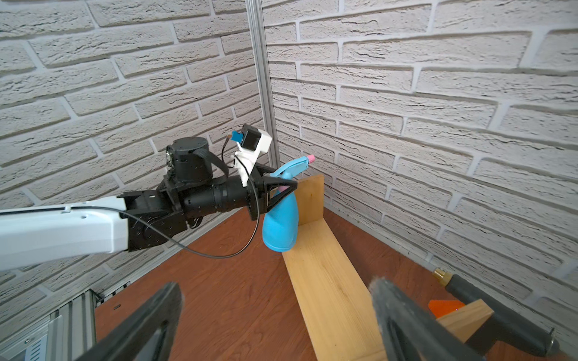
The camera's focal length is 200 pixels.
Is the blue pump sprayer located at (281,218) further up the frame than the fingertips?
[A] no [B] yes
[B] yes
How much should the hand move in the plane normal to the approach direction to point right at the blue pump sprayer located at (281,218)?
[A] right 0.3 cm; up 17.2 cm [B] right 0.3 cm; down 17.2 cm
[B] right 0.3 cm; down 17.2 cm
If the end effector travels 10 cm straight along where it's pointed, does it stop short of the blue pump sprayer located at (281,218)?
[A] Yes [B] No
[A] Yes
